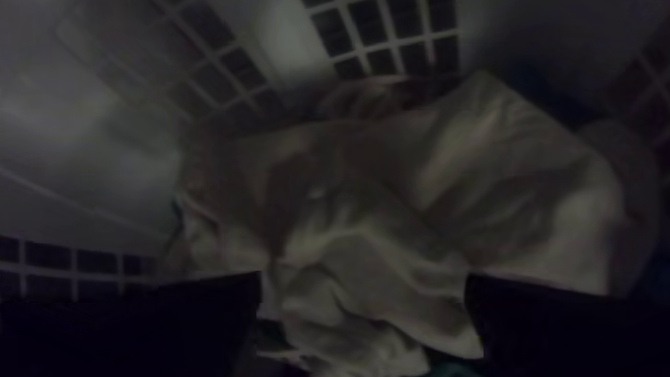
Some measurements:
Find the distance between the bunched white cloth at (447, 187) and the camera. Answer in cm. Roughly 15.1cm
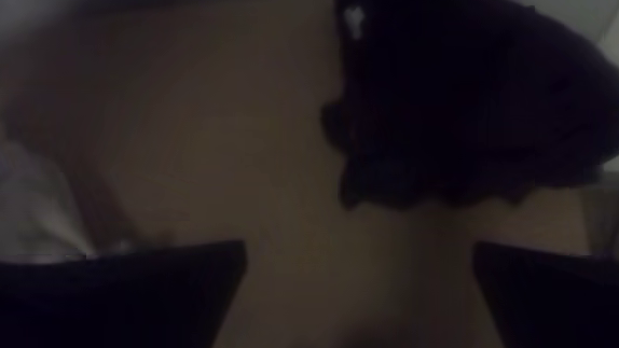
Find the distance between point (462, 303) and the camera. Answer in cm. Roughly 32.1cm
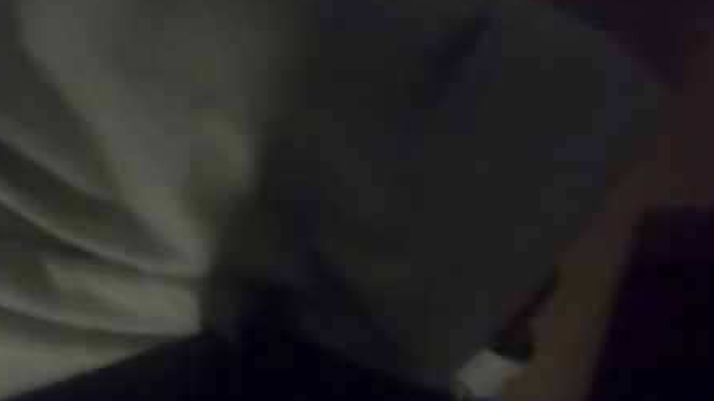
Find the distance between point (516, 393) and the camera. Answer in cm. Roughly 11.9cm
